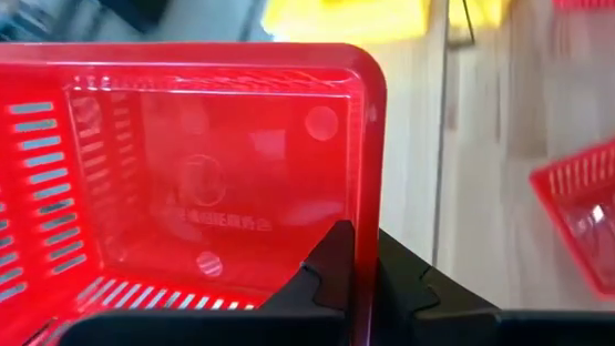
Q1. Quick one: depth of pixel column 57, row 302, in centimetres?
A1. 18.4

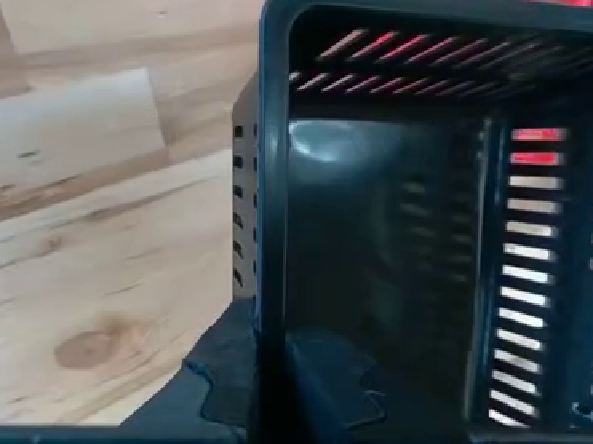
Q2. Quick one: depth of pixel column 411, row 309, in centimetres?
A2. 17.7

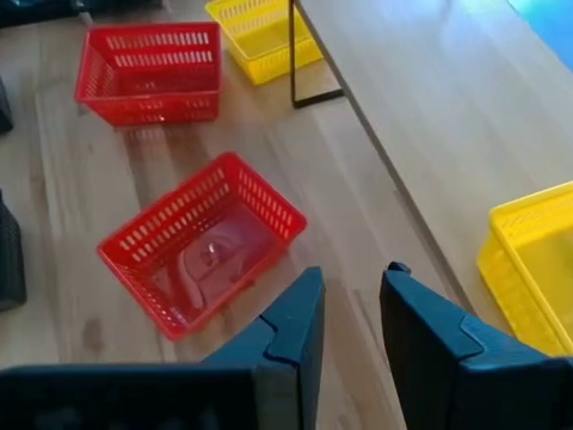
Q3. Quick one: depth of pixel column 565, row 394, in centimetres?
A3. 3.7

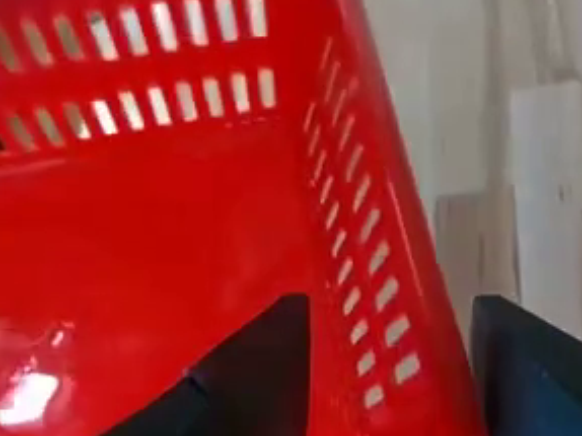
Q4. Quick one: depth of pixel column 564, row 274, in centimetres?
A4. 30.0

